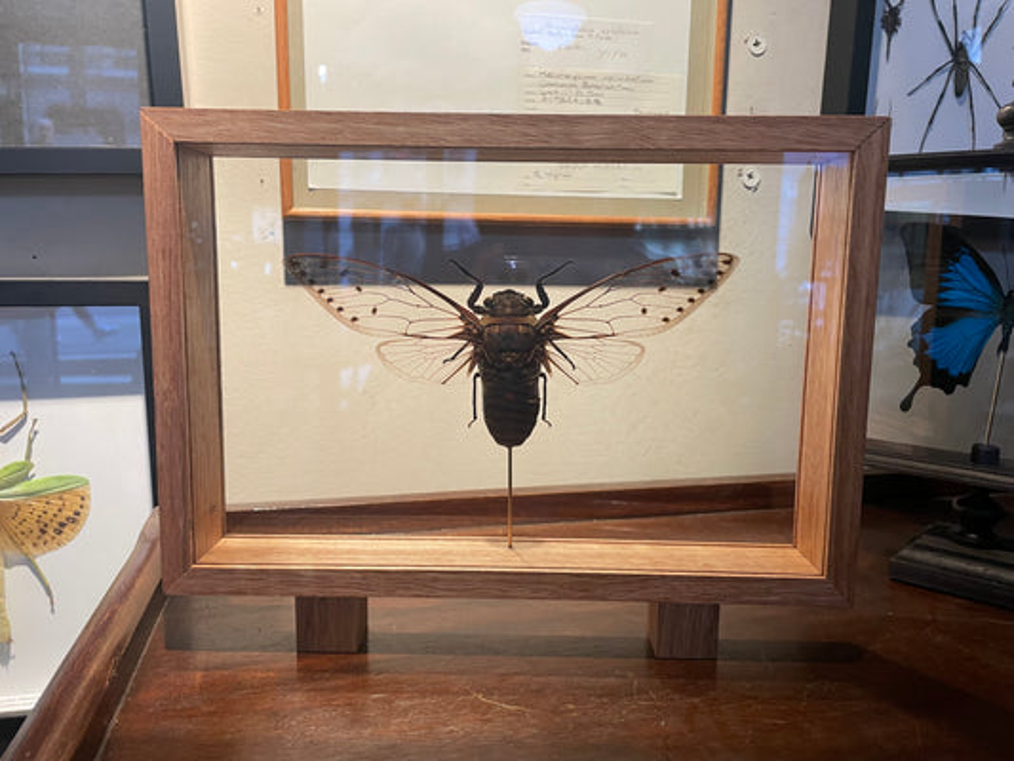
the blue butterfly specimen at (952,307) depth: 440 millimeters
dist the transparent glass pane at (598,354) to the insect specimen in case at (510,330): 37 millimeters
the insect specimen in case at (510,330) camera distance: 375 millimeters
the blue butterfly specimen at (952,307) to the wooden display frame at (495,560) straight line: 244 millimeters
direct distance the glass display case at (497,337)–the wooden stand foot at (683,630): 141 millimeters
